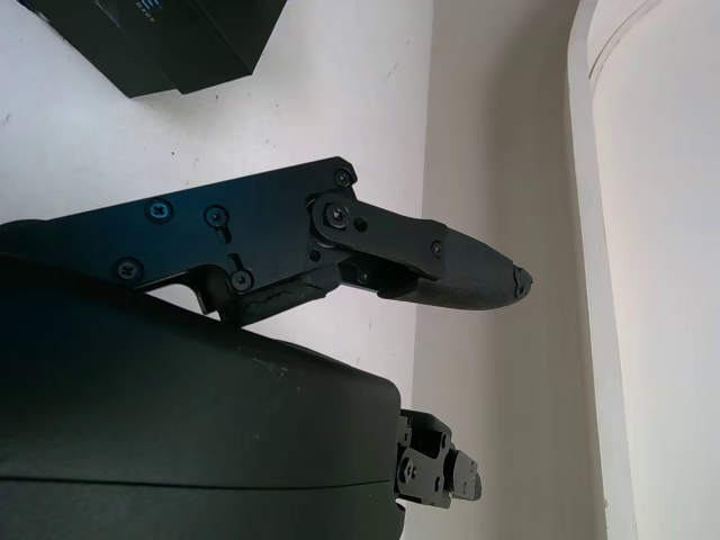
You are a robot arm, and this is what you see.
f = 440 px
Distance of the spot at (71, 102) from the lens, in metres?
Roughly 0.182 m
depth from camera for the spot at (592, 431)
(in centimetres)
Roughly 54.0 cm
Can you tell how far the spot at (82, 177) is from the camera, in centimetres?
Roughly 19.0 cm
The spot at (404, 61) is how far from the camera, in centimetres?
Roughly 65.6 cm
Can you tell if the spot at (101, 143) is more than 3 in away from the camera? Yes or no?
Yes
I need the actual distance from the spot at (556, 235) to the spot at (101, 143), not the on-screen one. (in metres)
Roughly 0.663 m
